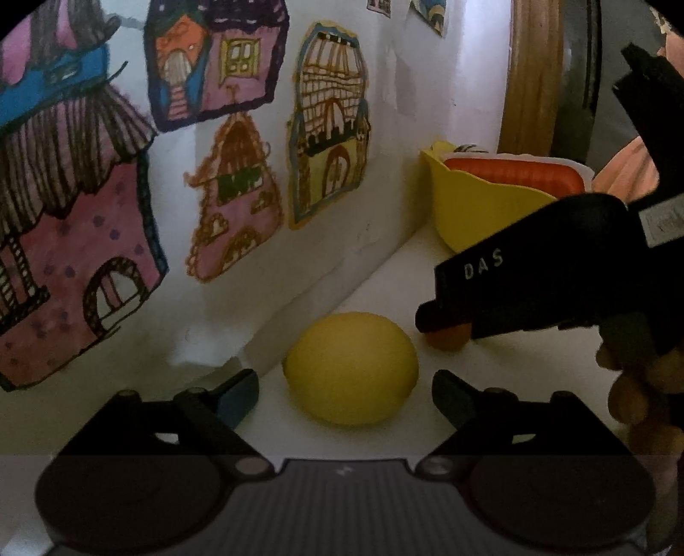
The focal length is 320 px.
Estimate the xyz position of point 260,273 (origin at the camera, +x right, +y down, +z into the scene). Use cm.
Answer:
(-3.6, -1.0, 13.5)

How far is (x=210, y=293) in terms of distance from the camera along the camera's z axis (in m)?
0.110

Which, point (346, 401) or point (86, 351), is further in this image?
point (346, 401)

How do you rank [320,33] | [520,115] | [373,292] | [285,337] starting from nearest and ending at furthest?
1. [320,33]
2. [285,337]
3. [373,292]
4. [520,115]

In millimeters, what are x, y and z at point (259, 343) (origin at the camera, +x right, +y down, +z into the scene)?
(-43, 24, 155)

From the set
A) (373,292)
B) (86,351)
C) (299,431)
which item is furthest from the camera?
(373,292)

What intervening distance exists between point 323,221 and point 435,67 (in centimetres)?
24.8

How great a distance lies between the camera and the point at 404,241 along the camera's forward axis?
1.091 feet

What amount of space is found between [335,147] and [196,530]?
16.7cm

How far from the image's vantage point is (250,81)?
88 mm

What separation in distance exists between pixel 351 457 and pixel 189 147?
0.480ft

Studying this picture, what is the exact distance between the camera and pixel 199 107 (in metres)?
0.075

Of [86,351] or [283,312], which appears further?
[283,312]

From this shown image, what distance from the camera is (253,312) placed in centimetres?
13.9

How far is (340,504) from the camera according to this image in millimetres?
48

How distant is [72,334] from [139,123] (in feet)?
0.206

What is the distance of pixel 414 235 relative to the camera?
1.148 ft

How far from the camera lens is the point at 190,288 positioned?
10.0 cm

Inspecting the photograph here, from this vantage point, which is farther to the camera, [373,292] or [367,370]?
[373,292]

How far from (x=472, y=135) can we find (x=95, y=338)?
0.471 m

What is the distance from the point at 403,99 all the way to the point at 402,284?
159 mm

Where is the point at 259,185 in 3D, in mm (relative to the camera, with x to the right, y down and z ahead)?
(-32, -42, 113)

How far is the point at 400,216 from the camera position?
297mm
